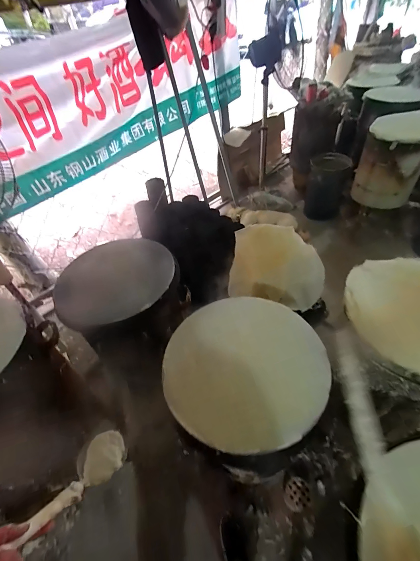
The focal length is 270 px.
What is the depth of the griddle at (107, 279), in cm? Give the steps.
Opposite edges: (53, 301), (174, 260)
Real span ≈ 43.8 cm
Apparent span = √((174 - 53)² + (301 - 260)²) = 128 px
Depth = focal length × real span / apparent span = 270 × 43.8 / 128 = 92.4 cm
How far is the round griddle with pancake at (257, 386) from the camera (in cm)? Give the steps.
Opposite edges: (253, 297), (253, 475)
Real span ≈ 43.2 cm
Apparent span = 475 - 297 = 178 px
Depth = focal length × real span / apparent span = 270 × 43.2 / 178 = 65.5 cm
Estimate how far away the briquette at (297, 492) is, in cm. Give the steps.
Opposite edges: (297, 476), (297, 513)
Real span ≈ 14.1 cm
Apparent span = 513 - 476 = 37 px
Depth = focal length × real span / apparent span = 270 × 14.1 / 37 = 102.9 cm
